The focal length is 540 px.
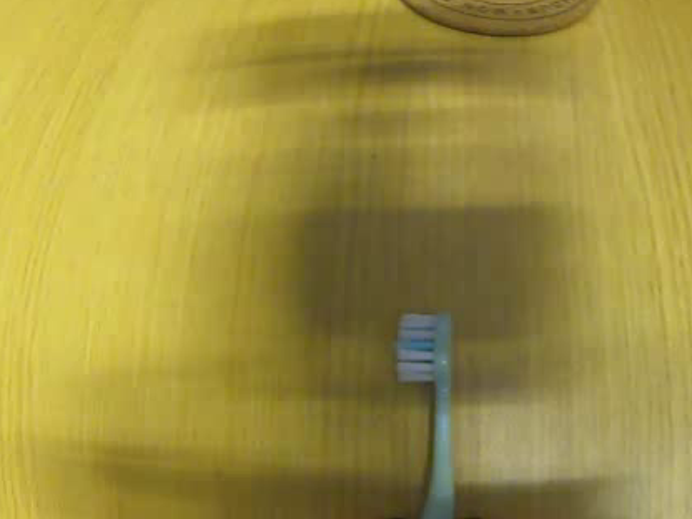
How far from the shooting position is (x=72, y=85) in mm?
219

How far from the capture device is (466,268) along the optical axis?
0.157m

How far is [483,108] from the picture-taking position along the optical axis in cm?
17.8

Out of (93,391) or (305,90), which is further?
(305,90)

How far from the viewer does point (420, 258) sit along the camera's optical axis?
161mm

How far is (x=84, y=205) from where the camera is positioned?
191 mm

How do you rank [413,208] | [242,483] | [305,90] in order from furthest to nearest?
1. [305,90]
2. [413,208]
3. [242,483]

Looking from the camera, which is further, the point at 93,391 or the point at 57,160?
the point at 57,160

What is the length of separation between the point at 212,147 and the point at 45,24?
0.582ft

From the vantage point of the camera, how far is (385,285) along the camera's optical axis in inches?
6.27

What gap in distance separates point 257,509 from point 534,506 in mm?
82

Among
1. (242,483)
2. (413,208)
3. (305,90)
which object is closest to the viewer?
(242,483)

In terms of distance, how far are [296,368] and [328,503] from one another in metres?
0.046

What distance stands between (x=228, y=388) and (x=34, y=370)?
0.267ft

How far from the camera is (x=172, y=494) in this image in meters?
0.147

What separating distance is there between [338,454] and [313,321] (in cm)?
4.5

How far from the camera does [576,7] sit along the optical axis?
0.190m

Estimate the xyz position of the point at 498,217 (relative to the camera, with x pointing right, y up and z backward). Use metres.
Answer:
(0.047, 0.016, -0.162)

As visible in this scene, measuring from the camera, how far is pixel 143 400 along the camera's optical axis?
0.522 feet

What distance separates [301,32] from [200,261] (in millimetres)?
117

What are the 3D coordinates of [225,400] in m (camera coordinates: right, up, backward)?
(-0.038, -0.048, -0.155)

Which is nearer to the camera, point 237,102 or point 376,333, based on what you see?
point 376,333

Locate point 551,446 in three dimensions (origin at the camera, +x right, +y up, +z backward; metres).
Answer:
(0.057, -0.060, -0.133)
